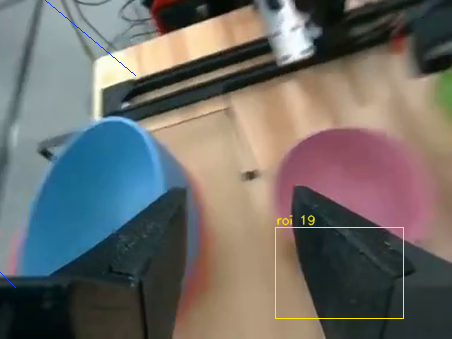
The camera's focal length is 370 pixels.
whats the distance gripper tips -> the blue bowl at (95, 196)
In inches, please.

About 8.2 in straight-line.

